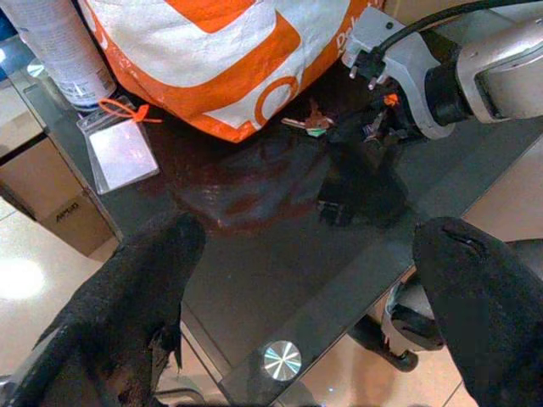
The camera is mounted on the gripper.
the keys at (305, 126)–the spray can at (59, 47) distance (cm): 24.8
point (124, 13) vs the spray can at (59, 47) closest: point (124, 13)
the badge holder at (120, 153) camera range (cm): 35.3
greater camera distance (point (355, 73), point (84, 62)): point (84, 62)
point (99, 296) depth (from camera) (cm): 6.1
the keys at (305, 126) distance from lens (cm): 37.4
camera proximity point (419, 197) vs point (330, 389): point (419, 197)
